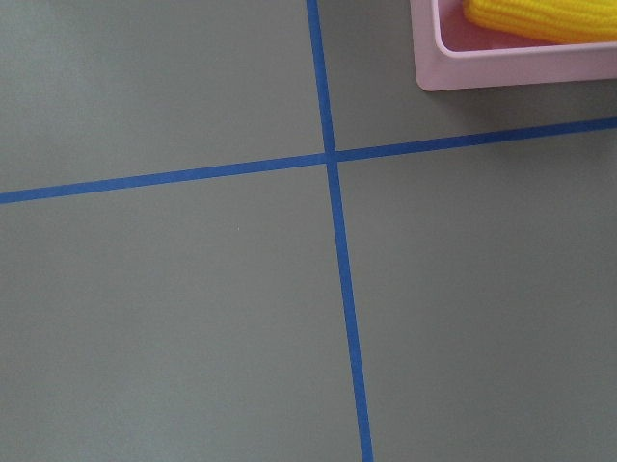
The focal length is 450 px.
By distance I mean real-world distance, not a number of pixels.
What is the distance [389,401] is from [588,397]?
7.02 inches

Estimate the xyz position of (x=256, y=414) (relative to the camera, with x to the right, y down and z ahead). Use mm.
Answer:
(-47, 165, 407)

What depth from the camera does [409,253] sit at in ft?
1.326

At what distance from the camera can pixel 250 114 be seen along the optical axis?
16.04 inches

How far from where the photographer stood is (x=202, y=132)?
1.340 ft

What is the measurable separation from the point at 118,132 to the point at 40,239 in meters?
0.122

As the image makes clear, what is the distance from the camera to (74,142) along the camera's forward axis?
41.1 centimetres

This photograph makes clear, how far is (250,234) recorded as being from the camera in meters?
0.408

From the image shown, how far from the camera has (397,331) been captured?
1.328 ft

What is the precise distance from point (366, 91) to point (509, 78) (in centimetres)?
11.8

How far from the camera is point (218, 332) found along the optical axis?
40.8 cm

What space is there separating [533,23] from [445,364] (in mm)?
305

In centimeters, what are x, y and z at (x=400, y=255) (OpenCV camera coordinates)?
(8.3, 2.0, 40.4)

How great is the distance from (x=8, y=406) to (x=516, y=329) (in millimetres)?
470

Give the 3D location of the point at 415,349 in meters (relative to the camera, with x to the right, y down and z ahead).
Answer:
(0.096, 0.105, 0.404)

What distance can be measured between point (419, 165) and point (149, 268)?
10.33 inches

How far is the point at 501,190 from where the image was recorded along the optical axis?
40.2 centimetres

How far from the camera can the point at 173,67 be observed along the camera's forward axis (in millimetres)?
409
